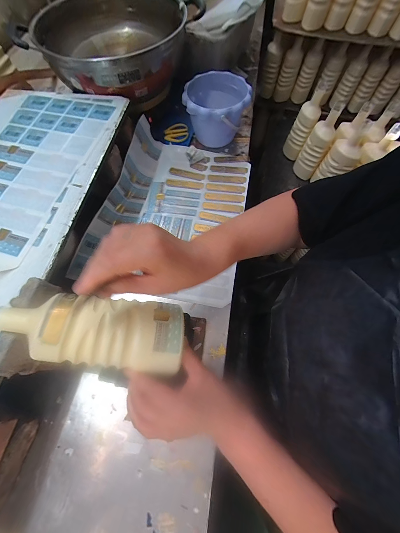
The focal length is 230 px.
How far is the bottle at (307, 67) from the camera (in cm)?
110.0
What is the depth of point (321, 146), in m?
0.764
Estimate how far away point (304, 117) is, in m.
0.825
